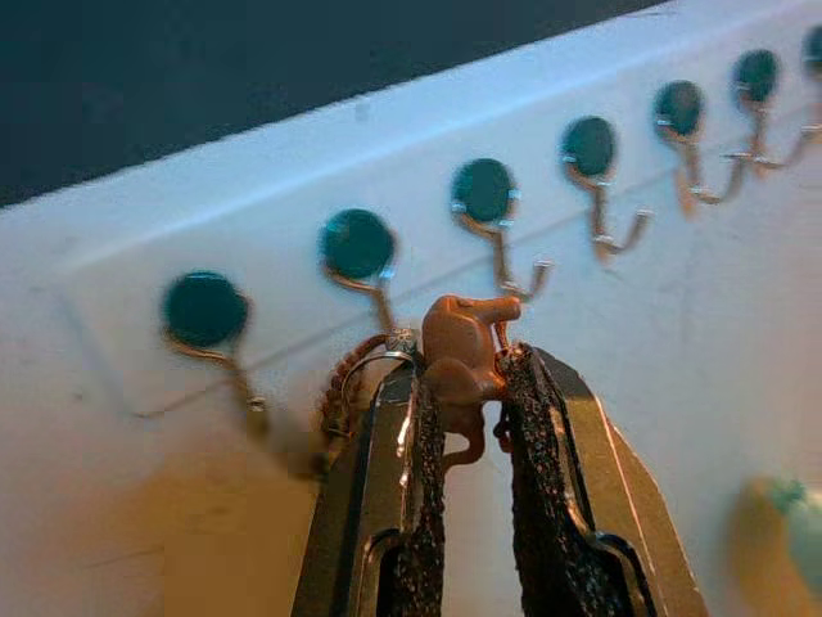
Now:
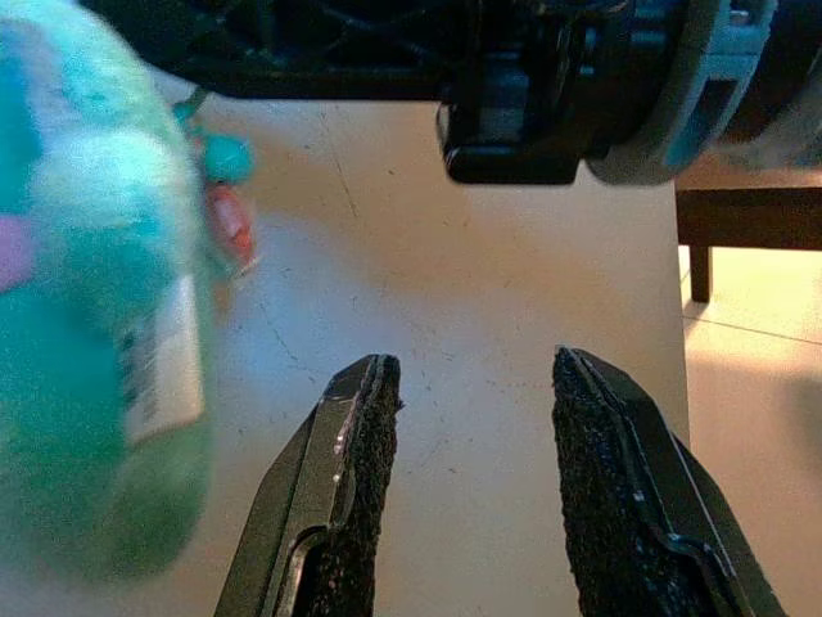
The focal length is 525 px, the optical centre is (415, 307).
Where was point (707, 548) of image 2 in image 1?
on the gripper
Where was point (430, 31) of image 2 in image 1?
out of view
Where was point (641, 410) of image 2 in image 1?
on the gripper
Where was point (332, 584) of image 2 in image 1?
on the gripper
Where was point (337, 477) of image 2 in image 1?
on the gripper
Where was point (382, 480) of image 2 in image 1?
on the gripper
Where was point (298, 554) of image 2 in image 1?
on the gripper
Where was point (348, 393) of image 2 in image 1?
on the gripper
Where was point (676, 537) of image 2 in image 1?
on the gripper
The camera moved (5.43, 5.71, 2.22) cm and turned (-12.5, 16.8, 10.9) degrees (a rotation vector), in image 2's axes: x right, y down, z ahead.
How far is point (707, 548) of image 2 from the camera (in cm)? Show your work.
Same point in image 1: it moves with the camera, so can't triangulate
Depth ≈ 6.3 cm
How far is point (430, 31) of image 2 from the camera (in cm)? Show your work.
Same point in image 1: out of view, so can't triangulate
Depth ≈ 9.5 cm
